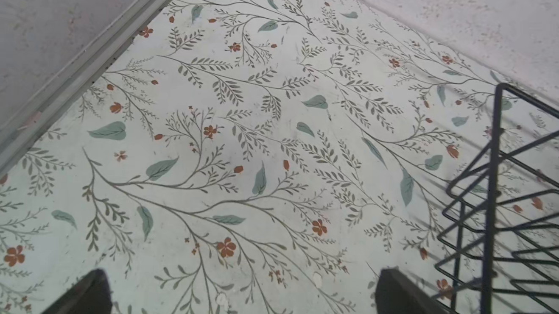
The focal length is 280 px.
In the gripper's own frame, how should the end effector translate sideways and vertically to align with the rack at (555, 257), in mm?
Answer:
305 mm to the right, 147 mm down
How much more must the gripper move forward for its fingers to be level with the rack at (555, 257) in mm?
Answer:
130 mm
